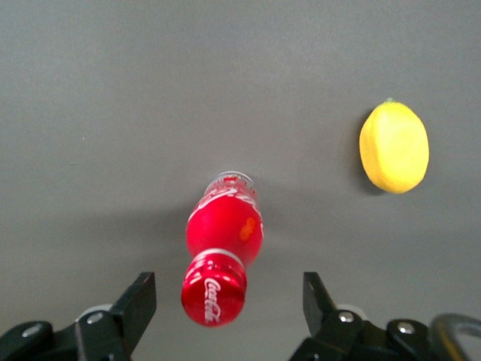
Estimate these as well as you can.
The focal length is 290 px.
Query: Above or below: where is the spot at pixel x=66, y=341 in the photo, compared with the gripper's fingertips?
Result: below
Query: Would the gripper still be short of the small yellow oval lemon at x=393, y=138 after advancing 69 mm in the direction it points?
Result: yes
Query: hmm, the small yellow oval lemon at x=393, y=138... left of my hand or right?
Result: right
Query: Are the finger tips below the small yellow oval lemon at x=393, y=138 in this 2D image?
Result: yes
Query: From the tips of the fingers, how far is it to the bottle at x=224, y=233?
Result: about 27 mm
